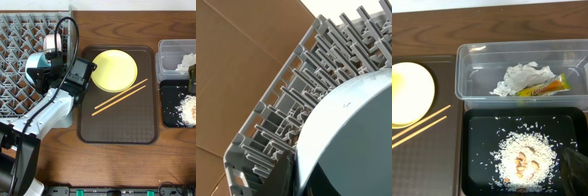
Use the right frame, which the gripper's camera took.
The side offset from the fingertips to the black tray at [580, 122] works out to 24 cm right.
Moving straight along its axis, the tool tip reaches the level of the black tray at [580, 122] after 26 cm.
